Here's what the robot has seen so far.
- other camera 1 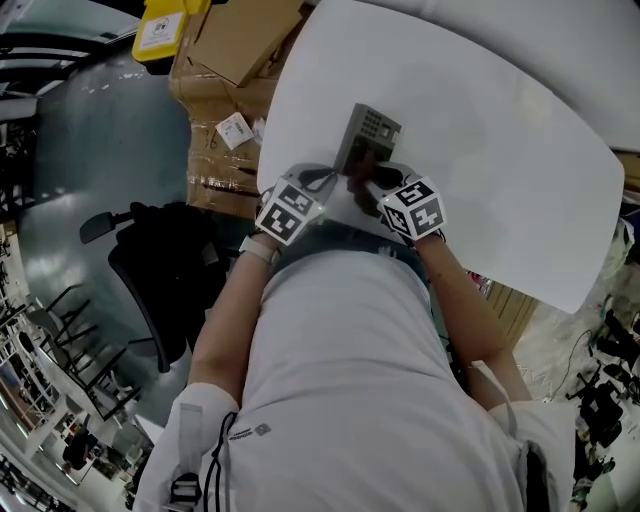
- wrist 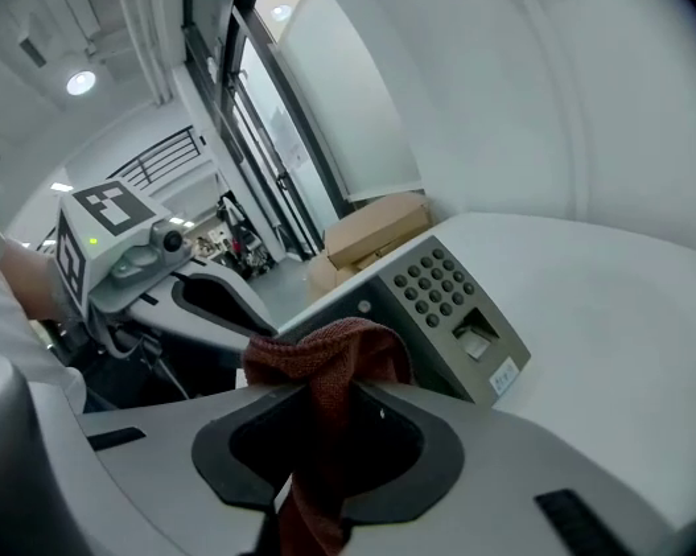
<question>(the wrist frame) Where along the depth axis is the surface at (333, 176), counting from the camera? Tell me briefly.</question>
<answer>Roughly 129.1 cm from the viewpoint.</answer>
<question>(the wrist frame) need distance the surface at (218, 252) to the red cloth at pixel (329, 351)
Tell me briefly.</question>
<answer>Around 415.3 cm.</answer>
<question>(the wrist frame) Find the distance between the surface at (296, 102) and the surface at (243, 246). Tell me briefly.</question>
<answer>Close to 270.2 cm.</answer>
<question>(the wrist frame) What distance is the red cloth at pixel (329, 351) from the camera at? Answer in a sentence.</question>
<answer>I'd say 9.3 cm.</answer>
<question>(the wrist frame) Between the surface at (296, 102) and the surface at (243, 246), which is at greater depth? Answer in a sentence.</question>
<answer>The surface at (243, 246) is further away.</answer>
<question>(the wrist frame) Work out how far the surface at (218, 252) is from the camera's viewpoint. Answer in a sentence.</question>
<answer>It's 338.3 cm away.</answer>
